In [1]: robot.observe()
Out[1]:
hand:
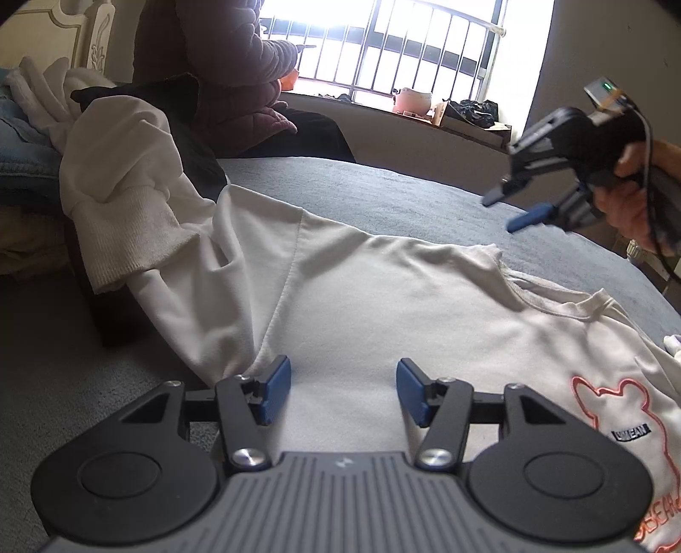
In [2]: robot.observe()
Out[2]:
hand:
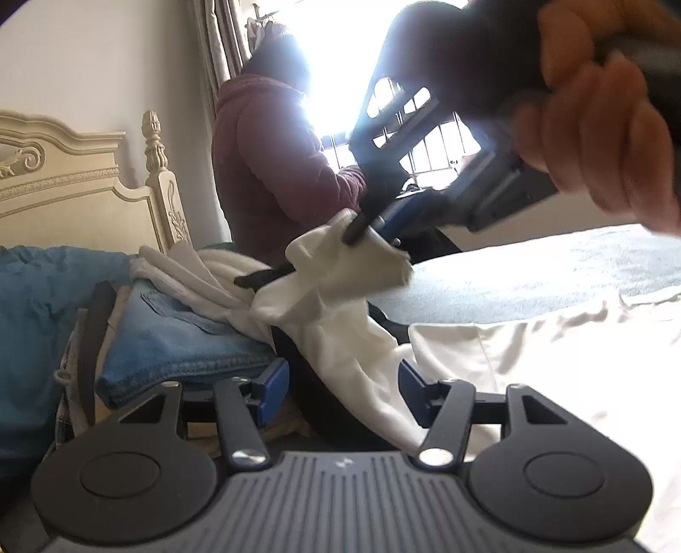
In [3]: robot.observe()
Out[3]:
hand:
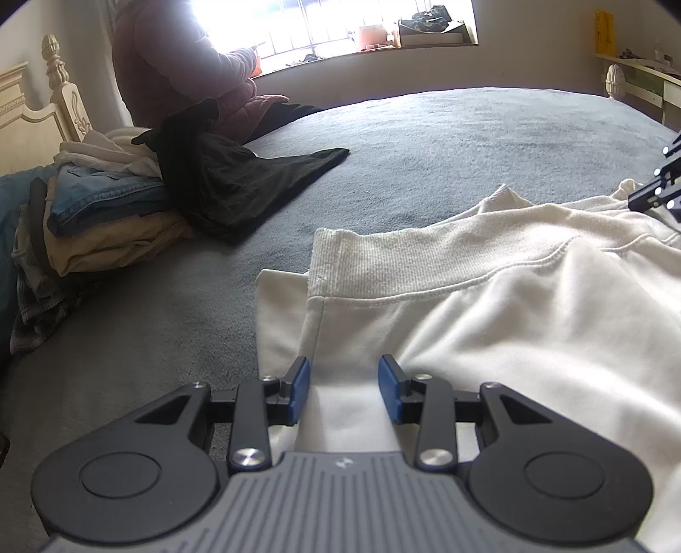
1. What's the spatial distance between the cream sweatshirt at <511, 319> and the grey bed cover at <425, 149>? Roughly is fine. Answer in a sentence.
The vector from the cream sweatshirt at <511, 319> to the grey bed cover at <425, 149> has a length of 311 mm.
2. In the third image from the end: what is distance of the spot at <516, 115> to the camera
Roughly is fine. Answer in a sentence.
The depth of the spot at <516, 115> is 1215 mm.
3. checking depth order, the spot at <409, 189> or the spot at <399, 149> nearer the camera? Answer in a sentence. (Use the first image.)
Comparing the spot at <409, 189> and the spot at <399, 149>, the smaller distance from the camera belongs to the spot at <409, 189>.
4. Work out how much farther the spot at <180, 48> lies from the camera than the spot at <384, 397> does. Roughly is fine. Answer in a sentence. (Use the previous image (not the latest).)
With the spot at <384, 397> set to zero depth, the spot at <180, 48> sits at 1024 mm.
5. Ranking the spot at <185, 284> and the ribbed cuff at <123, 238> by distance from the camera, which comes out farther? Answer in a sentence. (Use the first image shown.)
Out of the spot at <185, 284> and the ribbed cuff at <123, 238>, the one further from the camera is the spot at <185, 284>.
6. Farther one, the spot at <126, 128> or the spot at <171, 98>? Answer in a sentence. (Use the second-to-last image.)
Of the spot at <126, 128> and the spot at <171, 98>, the more distant from the viewpoint is the spot at <171, 98>.
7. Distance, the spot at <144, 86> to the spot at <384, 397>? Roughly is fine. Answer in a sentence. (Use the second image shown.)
The real-world distance between the spot at <144, 86> and the spot at <384, 397> is approximately 1683 mm.
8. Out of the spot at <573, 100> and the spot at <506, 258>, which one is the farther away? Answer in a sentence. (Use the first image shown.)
Between the spot at <506, 258> and the spot at <573, 100>, the one that lies farther from the camera is the spot at <573, 100>.
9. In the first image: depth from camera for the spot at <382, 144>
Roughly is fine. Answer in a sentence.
Relative to the camera, the spot at <382, 144> sits at a depth of 1256 mm.
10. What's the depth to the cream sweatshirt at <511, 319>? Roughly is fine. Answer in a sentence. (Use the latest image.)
The estimated depth of the cream sweatshirt at <511, 319> from the camera is 137 mm.
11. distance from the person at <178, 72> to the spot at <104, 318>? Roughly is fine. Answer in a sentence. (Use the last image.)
The straight-line distance between the person at <178, 72> and the spot at <104, 318> is 561 mm.
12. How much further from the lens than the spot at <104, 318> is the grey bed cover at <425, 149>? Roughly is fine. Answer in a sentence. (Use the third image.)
The distance from the camera to the grey bed cover at <425, 149> exceeds that to the spot at <104, 318> by 114 mm.
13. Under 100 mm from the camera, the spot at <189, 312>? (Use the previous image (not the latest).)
No.
